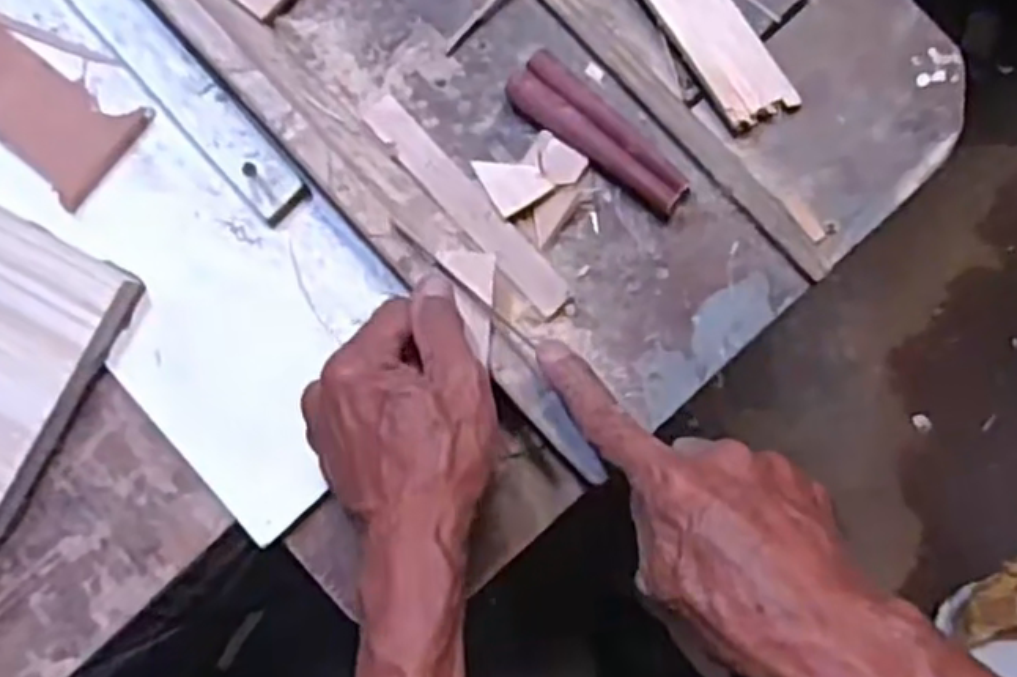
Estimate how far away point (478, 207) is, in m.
0.465
